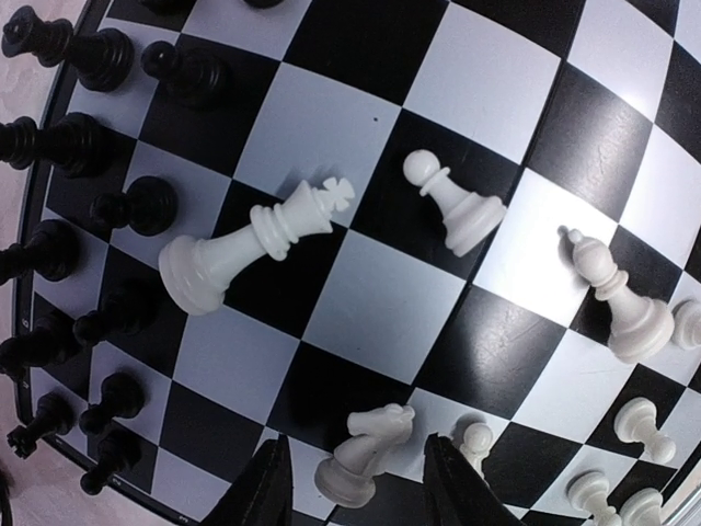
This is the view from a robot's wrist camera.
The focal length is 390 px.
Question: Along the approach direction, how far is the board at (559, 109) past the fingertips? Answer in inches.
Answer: 1.1 in

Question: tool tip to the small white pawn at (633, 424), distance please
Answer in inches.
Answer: 3.4 in

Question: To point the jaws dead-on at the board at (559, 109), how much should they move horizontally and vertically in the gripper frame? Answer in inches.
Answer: Right 2.0 in and up 3.4 in

